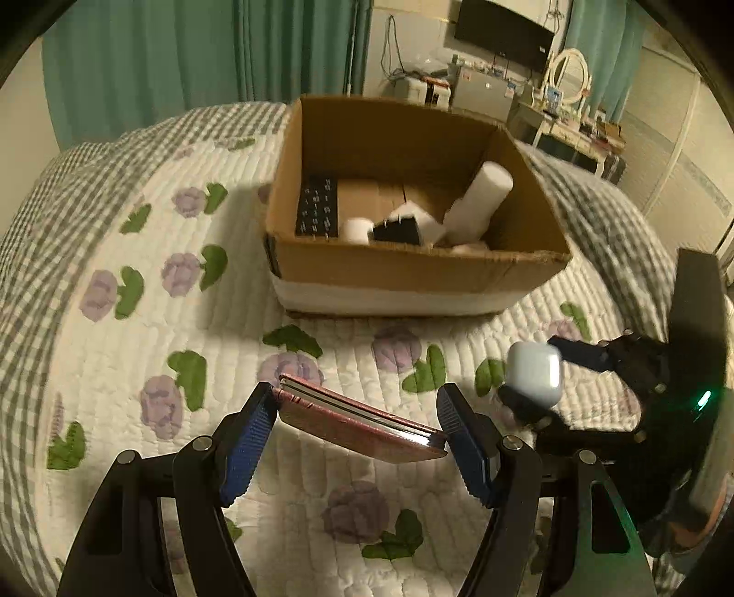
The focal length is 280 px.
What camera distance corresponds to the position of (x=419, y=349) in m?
0.228

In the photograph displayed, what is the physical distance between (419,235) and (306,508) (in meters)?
0.213

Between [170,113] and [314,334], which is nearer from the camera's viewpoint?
[314,334]

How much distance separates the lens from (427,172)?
303 mm

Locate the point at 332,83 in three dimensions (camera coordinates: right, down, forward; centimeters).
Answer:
(-17.4, -166.8, 153.1)

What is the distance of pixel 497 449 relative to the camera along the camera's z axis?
65 millimetres

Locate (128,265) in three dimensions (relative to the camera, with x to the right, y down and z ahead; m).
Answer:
(-0.201, -0.043, 0.186)

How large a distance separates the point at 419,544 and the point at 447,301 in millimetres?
174

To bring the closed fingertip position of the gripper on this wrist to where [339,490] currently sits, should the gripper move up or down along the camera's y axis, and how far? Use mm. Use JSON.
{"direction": "down", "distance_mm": 77}

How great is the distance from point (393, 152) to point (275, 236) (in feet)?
0.693

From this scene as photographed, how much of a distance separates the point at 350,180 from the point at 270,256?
0.199 m

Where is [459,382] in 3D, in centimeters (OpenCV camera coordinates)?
(8.5, 5.6, 21.8)

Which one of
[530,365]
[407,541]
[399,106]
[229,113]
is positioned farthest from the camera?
[229,113]

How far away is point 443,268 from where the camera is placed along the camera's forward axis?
164 mm

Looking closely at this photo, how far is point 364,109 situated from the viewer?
22.5cm

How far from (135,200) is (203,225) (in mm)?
98

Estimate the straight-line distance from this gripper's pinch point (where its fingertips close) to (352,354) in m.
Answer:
0.088

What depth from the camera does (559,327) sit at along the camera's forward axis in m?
0.236

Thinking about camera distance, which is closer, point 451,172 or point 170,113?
point 451,172

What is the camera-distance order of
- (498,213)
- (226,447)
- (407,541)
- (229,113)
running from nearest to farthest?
(226,447)
(407,541)
(498,213)
(229,113)

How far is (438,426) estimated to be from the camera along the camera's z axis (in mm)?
188

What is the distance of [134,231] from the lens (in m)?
0.202

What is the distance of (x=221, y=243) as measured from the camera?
241 mm

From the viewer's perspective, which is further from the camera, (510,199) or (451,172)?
(451,172)

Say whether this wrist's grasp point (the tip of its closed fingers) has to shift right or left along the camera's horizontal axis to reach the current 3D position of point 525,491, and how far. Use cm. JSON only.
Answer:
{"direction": "right", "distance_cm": 4.0}

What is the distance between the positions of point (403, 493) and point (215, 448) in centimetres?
13.5

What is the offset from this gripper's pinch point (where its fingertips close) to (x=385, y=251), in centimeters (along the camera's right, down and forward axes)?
(1.6, -6.9, 2.1)
